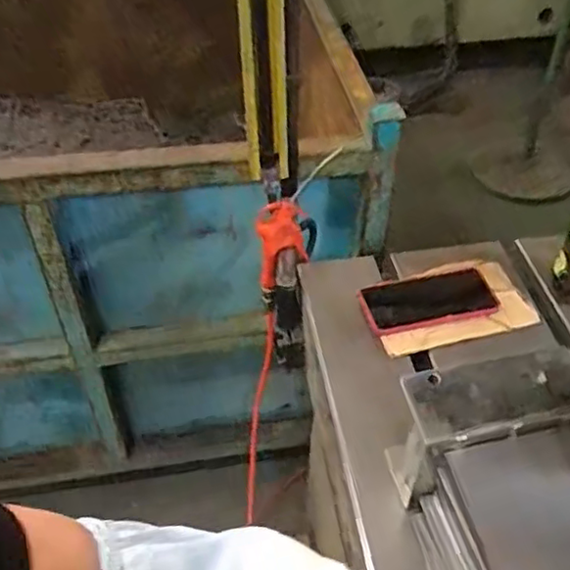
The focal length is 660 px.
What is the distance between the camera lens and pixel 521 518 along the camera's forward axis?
1.780ft

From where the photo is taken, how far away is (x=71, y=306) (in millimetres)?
1273

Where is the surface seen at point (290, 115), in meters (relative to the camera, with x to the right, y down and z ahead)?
(0.007, -0.230, 0.891)

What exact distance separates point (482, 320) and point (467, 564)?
0.32 meters

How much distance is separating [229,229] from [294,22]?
0.47 meters

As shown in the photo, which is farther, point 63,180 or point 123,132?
point 123,132

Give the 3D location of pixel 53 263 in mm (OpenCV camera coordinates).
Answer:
(-406, -37, 1157)

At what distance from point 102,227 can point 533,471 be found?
839mm

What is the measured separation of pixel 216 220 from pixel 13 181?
0.34 metres

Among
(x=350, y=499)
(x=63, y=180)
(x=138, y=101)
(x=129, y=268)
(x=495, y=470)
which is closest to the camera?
(x=495, y=470)

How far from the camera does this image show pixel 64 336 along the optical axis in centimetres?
132.9

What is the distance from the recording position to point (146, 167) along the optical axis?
1035 millimetres

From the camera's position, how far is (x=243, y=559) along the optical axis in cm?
33.1

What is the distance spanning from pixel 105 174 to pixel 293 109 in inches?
13.05

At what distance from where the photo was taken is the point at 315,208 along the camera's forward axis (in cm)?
120.7

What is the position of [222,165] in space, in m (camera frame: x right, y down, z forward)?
(-0.098, -0.190, 1.044)

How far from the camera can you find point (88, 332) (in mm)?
1335

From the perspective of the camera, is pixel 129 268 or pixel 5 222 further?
pixel 129 268

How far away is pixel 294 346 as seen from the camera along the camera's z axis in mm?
913

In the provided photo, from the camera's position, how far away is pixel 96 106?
1.96 metres

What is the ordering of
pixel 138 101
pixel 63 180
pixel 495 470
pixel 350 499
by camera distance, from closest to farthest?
pixel 495 470
pixel 350 499
pixel 63 180
pixel 138 101

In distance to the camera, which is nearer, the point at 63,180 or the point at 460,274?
the point at 460,274

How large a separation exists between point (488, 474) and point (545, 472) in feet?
0.15
